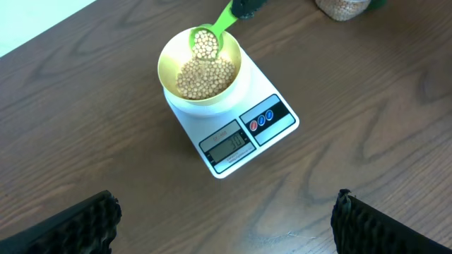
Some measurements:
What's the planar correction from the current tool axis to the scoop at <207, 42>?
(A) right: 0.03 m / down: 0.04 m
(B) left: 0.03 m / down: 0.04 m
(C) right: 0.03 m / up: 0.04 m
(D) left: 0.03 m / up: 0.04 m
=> D
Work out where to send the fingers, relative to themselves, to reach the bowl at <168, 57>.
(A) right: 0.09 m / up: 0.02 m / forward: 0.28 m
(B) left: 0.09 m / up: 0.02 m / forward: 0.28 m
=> B
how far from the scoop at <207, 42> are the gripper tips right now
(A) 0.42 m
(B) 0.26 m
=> B
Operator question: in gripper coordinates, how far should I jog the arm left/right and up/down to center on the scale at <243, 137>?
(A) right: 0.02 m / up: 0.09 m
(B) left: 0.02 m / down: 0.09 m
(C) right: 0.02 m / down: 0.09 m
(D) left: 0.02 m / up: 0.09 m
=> C
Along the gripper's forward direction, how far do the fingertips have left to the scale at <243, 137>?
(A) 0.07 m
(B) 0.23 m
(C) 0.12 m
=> B
